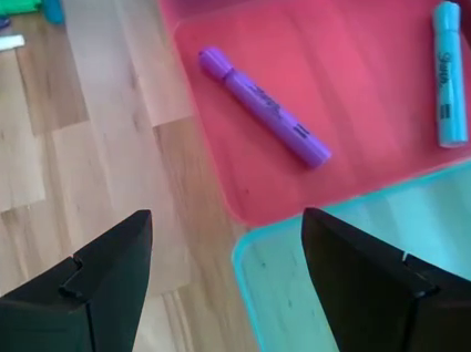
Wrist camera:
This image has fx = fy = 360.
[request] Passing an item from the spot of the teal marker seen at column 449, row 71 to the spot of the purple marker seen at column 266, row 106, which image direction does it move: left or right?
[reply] left
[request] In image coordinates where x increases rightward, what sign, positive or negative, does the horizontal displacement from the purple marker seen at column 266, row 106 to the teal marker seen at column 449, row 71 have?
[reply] positive
